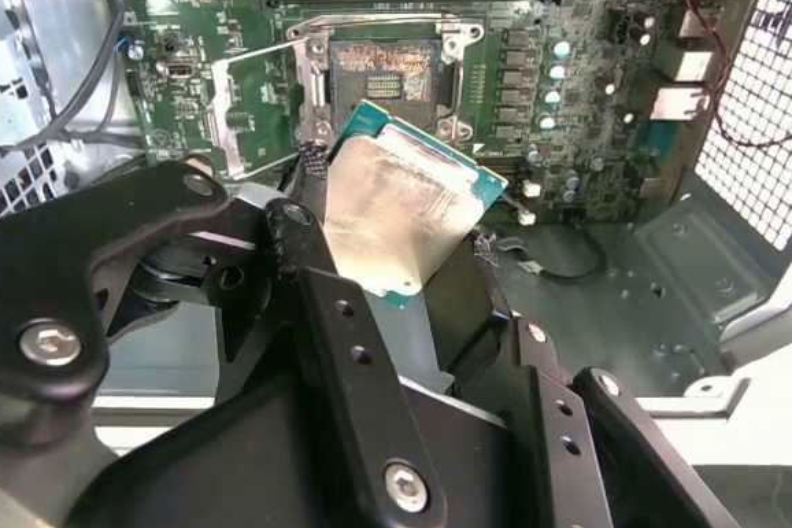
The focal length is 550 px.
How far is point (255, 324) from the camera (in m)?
0.100
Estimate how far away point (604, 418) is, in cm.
10.4
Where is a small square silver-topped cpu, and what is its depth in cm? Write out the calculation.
Position in the image: (402, 214)
Opposite edges: (327, 171), (455, 246)
Size in the image = sqrt((455 - 327)**2 + (246 - 171)**2) = 148 px
True size ~ 4.1 cm
Distance from the camera = focal length * true size / size in the image = 550 * 4.1 / 148 = 15.2 cm
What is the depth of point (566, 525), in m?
0.068
